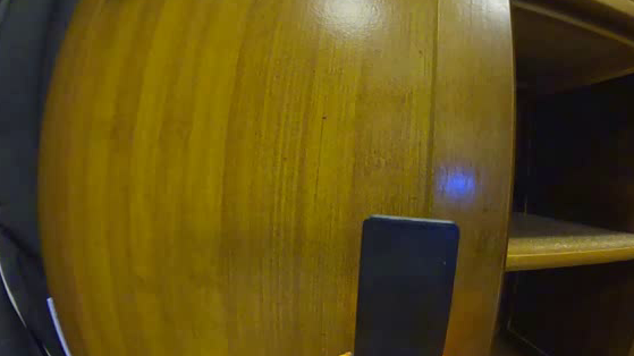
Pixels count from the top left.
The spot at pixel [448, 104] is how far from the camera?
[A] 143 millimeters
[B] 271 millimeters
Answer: A
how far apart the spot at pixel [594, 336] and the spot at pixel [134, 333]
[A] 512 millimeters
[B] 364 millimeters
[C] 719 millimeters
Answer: A
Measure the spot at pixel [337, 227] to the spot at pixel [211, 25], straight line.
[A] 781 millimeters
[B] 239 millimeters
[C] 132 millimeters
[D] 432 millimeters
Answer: C
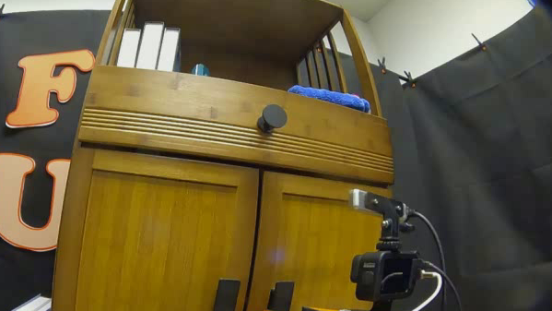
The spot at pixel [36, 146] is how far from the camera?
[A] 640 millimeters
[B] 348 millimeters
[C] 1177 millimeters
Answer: A
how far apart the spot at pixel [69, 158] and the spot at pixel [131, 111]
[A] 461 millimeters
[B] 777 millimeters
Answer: A
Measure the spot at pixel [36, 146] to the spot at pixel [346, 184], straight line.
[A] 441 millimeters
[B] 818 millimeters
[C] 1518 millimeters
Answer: B
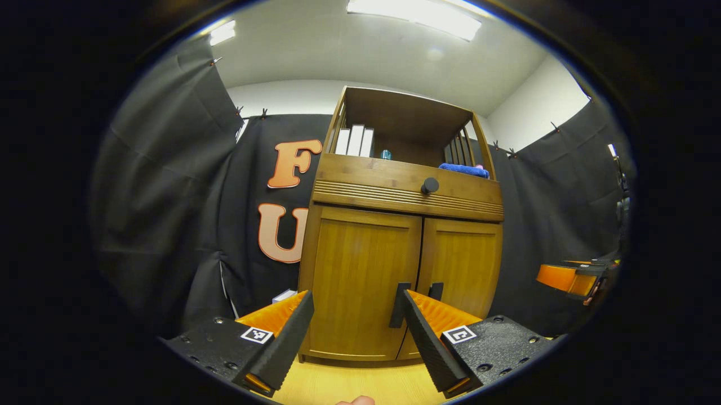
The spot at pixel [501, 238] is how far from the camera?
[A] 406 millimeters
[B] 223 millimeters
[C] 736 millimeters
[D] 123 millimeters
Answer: A
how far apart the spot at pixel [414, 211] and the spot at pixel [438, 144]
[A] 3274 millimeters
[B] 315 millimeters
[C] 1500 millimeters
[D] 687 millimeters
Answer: D
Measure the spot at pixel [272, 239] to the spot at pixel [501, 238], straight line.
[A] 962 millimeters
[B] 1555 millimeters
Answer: A
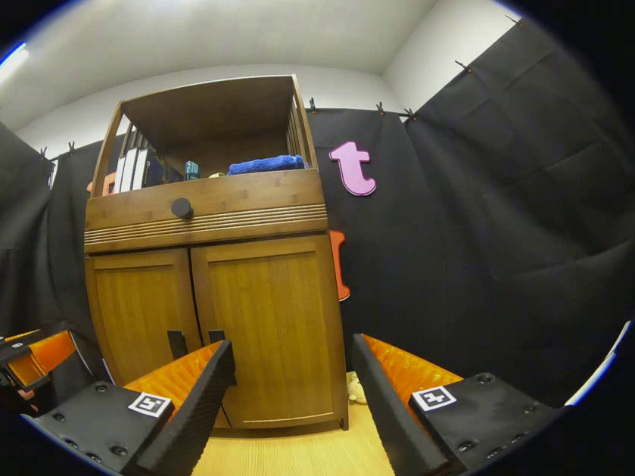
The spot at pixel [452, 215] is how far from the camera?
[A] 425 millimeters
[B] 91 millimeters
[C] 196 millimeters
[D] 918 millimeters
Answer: D
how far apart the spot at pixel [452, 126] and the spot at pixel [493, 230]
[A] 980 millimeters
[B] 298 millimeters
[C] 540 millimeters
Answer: C
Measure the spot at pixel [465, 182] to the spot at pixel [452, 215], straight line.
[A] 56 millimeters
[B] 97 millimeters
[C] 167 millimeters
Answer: C
